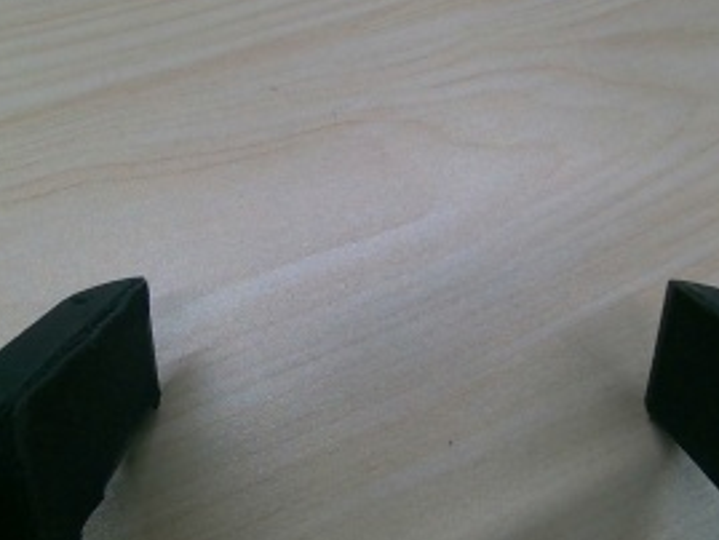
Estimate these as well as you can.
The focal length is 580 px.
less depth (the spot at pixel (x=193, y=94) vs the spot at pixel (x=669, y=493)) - the spot at pixel (x=669, y=493)
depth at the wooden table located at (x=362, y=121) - 133 millimetres
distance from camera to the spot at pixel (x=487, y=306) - 112 millimetres
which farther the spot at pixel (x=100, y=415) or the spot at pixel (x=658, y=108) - the spot at pixel (x=658, y=108)
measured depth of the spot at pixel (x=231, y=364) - 106 millimetres
